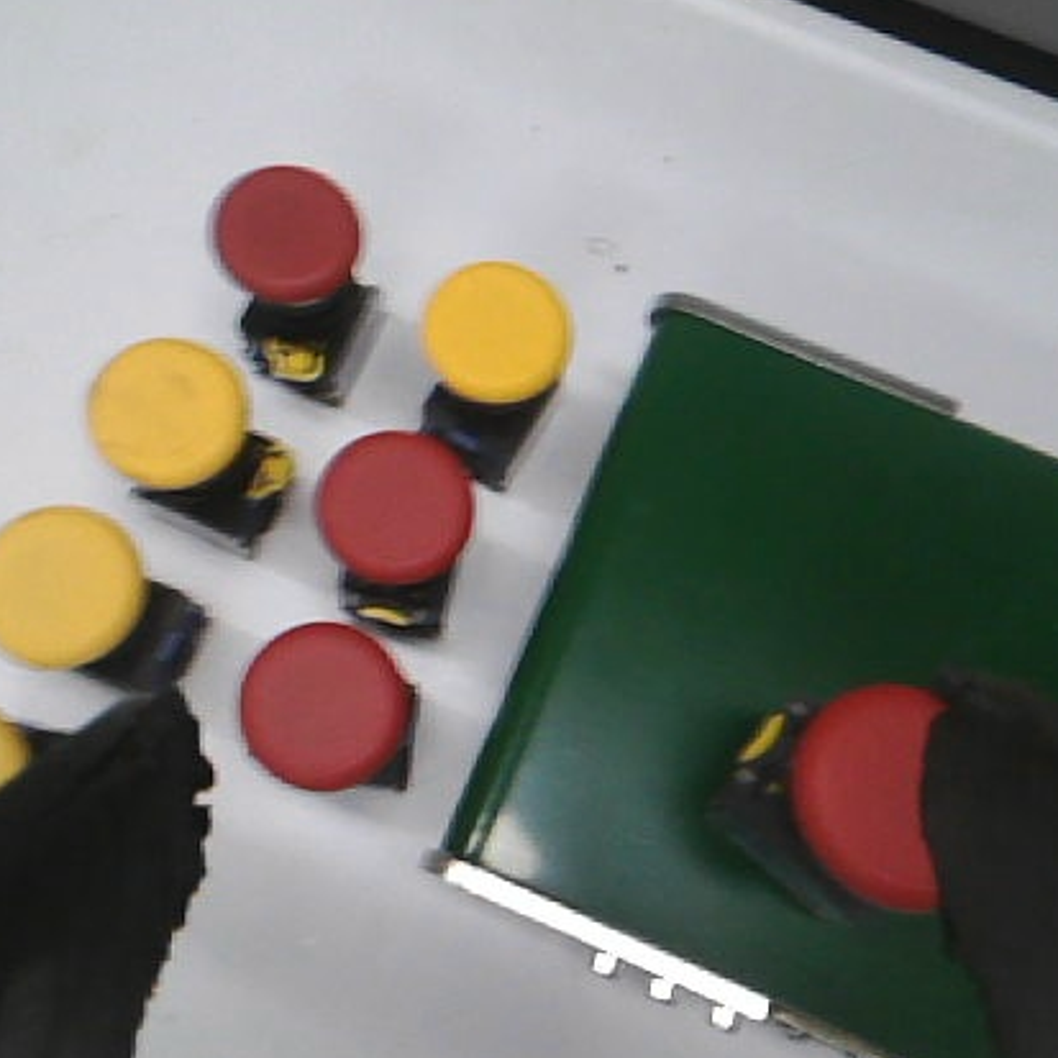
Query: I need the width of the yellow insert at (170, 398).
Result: 1.4 in
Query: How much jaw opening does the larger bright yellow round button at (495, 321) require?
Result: 1.4 in
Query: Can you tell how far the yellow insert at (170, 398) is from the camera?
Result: 11.8 in
